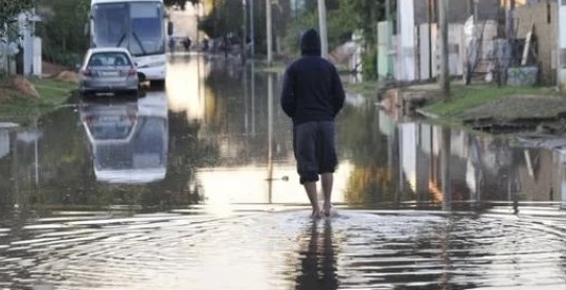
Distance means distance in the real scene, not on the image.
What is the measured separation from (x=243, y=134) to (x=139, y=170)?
7860 mm

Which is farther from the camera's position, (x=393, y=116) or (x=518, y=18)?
(x=518, y=18)

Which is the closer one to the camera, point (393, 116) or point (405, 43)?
point (393, 116)

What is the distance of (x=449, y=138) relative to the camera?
2494 cm

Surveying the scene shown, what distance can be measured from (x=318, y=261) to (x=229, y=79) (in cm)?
5412

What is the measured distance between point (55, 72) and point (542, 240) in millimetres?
52333

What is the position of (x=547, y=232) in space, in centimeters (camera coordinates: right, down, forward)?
(232, 77, 1226)

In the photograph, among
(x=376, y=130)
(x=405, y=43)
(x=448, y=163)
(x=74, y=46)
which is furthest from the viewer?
(x=74, y=46)

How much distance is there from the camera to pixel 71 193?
16.9 m

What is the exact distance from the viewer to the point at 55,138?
1061 inches

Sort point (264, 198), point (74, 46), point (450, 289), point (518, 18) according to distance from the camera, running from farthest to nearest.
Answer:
point (74, 46), point (518, 18), point (264, 198), point (450, 289)

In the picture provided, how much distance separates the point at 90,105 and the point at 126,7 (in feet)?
37.7

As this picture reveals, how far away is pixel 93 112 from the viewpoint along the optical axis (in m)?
36.4

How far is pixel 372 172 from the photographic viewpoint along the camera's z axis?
19215mm

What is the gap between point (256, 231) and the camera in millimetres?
12690

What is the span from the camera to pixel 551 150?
854 inches

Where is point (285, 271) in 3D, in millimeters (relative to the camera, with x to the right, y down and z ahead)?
(16, 937, 10412)

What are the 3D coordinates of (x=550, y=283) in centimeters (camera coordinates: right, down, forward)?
(184, 95, 965)

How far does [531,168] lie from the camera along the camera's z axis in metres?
19.1

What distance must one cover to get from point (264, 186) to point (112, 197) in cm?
207

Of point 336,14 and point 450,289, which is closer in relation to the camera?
point 450,289

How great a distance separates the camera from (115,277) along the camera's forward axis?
10.3 m

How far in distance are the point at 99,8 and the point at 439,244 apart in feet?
134
